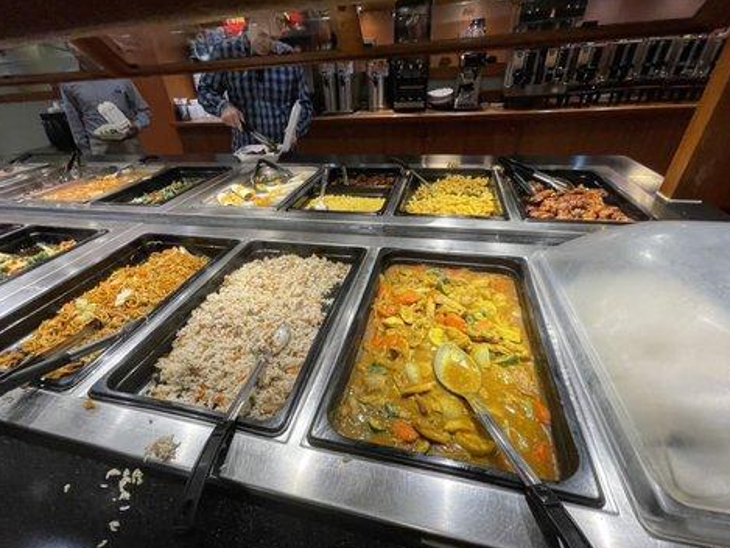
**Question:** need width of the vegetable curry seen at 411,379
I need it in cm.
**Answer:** 27.5 centimetres

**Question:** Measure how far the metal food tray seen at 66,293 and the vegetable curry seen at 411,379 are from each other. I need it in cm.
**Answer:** 57.2 centimetres

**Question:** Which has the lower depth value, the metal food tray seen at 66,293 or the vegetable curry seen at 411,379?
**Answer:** the vegetable curry

